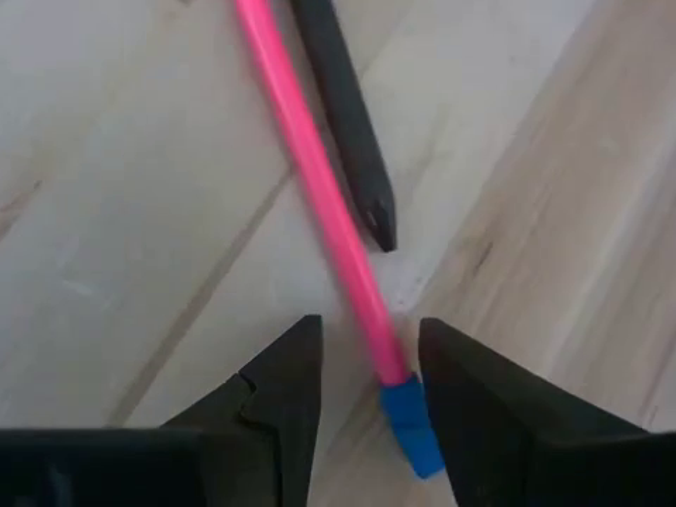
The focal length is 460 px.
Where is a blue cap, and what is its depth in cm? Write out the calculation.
Pixel: (409, 421)
Opposite edges: (398, 385), (431, 475)
Size in the image = √((431 - 398)² + (475 - 385)²) = 96 px
Physical size ≈ 2.3 cm
Depth = focal length × physical size / size in the image = 460 × 2.3 / 96 = 11.0 cm
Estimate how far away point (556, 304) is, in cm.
12.4
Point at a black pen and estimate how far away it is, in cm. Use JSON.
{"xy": [348, 127], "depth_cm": 10.7}
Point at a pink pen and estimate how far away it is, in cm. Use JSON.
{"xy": [314, 183], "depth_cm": 10.7}
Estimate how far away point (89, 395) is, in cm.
9.8
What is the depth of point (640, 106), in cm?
13.4
